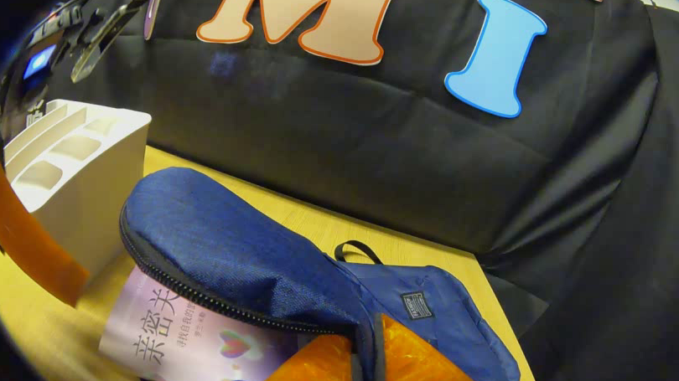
**Question:** Which is further off, point 531,252 or point 299,44?
a) point 531,252
b) point 299,44
**Answer:** a

**Question:** Which is further off, point 255,158 or point 483,95?
a) point 483,95
b) point 255,158
**Answer:** b

**Question:** please estimate depth for point 544,321
a) 7.7 in
b) 12.9 in
c) 21.7 in
d) 4.6 in
**Answer:** c

